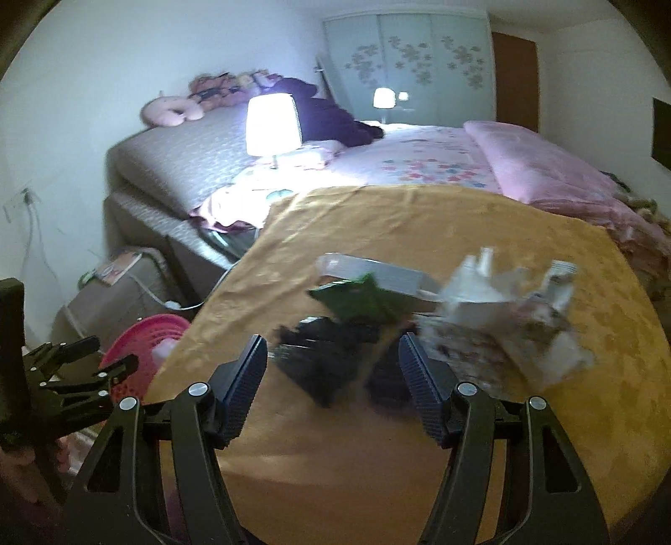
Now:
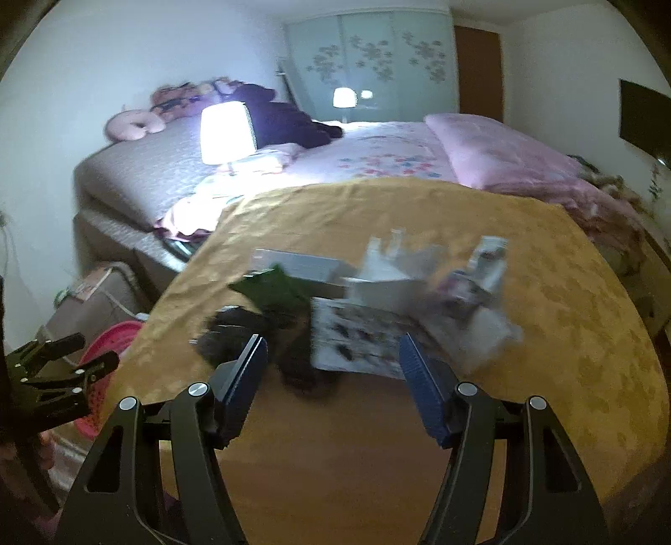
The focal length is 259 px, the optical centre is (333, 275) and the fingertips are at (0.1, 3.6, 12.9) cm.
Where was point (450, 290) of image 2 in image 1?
[531, 312]
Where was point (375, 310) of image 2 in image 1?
[467, 329]
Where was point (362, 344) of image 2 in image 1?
[461, 365]
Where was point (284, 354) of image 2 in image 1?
[372, 370]
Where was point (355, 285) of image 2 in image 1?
[458, 304]
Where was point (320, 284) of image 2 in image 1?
[409, 298]
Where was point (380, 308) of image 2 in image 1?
[470, 327]
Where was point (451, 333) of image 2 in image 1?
[530, 355]
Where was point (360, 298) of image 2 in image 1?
[456, 317]
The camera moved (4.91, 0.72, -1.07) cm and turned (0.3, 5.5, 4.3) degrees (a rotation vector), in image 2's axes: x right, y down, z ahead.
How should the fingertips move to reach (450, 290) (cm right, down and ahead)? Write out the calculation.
In image 1: (531, 312)
Lens distortion: too large to triangulate
Depth by eye ≈ 16.9 cm
Right of the camera ≈ 8.2 cm
Down from the camera ≈ 1.0 cm
Offset = (right, down, depth) - fingertips = (8.2, 1.0, 16.9) - (0.1, 3.6, 12.9) = (8.1, -2.6, 4.0) cm
Would the fingertips close on that exact spot? no
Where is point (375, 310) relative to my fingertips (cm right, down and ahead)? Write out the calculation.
In image 1: (467, 329)
Lens distortion: too large to triangulate
Depth by eye ≈ 17.9 cm
Right of the camera = (x - centre x) * depth / focal length = (375 - 333) * 17.9 / 259 = 2.9 cm
Down from the camera = (y - centre y) * depth / focal length = (310 - 275) * 17.9 / 259 = 2.4 cm
Offset = (right, down, depth) - fingertips = (2.9, 2.4, 17.9) - (0.1, 3.6, 12.9) = (2.8, -1.2, 5.0) cm
Would the fingertips close on that exact spot? no
